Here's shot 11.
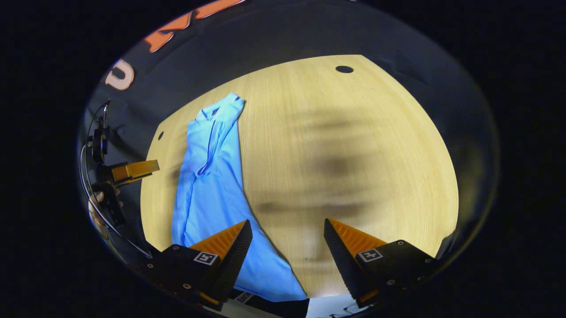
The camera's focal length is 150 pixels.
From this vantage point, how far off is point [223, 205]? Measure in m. 0.245 meters from the camera.
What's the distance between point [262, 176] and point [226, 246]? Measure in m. Around 0.167 meters, point to point.
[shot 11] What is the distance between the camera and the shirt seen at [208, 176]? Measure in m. Its depth is about 0.285 meters.
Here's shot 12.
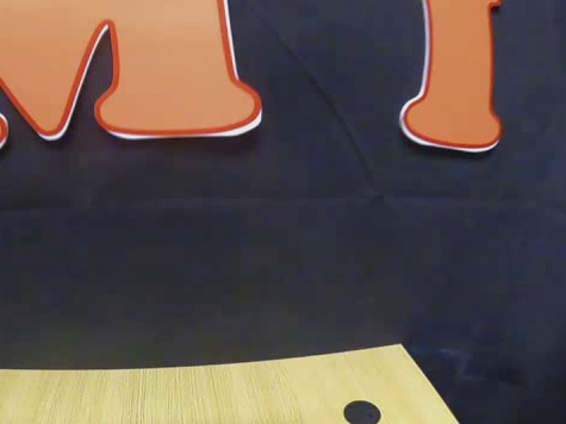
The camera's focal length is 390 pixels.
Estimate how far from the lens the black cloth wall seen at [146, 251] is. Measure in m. The camera is 0.389 meters from the black cloth wall seen at [146, 251].
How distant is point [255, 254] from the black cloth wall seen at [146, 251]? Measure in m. My estimate is 0.121 meters.
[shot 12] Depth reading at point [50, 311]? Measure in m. Point [50, 311] sits about 0.398 meters away.
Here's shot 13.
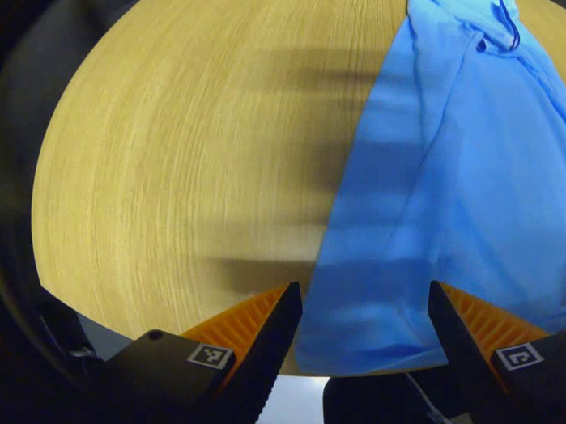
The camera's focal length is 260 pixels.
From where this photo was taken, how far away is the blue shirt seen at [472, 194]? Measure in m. Estimated at 0.160 meters.
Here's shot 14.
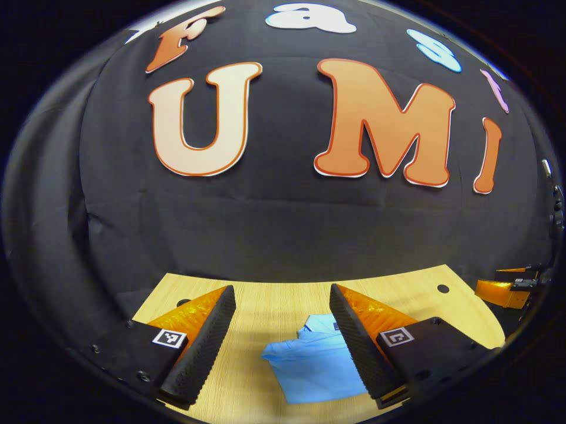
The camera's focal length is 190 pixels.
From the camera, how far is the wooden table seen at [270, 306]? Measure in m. I'd estimate 0.489 meters.
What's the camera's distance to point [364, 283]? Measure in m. Close to 0.547 meters.
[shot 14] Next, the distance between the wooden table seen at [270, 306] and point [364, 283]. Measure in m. Estimated: 0.317 meters.
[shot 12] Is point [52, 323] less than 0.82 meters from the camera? Yes
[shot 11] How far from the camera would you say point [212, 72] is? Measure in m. Depth: 0.381 meters.
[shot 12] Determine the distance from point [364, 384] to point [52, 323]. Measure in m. ~0.448 meters
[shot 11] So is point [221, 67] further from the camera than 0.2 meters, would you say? Yes
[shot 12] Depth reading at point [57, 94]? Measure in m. Around 0.286 meters.
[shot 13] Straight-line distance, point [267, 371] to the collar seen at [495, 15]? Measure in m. Roughly 0.467 meters in a straight line.
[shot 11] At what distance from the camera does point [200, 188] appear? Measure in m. 0.279 meters, roughly.
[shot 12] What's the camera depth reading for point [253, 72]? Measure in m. 0.332 meters from the camera.
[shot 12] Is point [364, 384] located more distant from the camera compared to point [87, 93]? Yes
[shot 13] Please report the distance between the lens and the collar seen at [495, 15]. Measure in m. I'd estimate 0.154 meters.
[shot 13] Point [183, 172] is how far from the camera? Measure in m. Looks like 0.207 meters.
